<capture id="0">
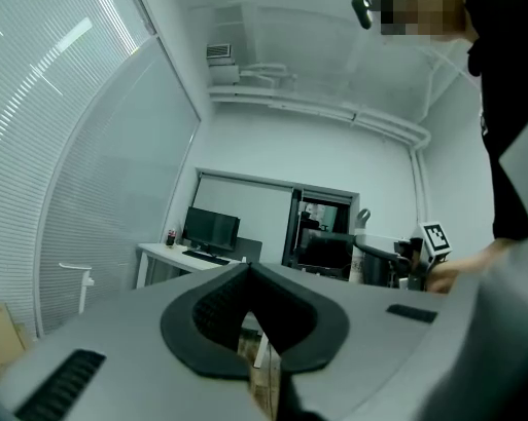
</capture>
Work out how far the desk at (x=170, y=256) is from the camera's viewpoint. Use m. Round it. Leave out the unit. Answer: 1.1
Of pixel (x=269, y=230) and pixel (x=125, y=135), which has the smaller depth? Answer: pixel (x=125, y=135)
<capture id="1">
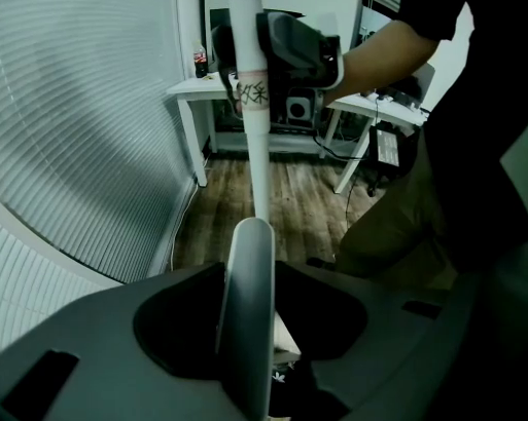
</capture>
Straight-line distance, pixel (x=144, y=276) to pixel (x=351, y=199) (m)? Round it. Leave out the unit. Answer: 1.5
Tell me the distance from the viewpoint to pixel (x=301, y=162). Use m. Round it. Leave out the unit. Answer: 1.4
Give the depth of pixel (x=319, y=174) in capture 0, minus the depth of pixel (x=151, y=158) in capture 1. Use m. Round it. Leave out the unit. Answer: 1.2
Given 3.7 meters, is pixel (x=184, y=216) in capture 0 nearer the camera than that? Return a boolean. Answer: true
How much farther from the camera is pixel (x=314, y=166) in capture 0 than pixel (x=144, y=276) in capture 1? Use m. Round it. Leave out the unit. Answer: 1.2
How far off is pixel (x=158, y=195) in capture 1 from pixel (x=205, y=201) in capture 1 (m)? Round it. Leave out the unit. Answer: 0.4
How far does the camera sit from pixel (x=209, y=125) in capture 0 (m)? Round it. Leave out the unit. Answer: 1.8
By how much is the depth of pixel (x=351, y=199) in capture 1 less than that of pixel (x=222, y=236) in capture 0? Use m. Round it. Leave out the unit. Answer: 0.3
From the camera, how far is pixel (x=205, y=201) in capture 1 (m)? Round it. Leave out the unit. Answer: 1.1
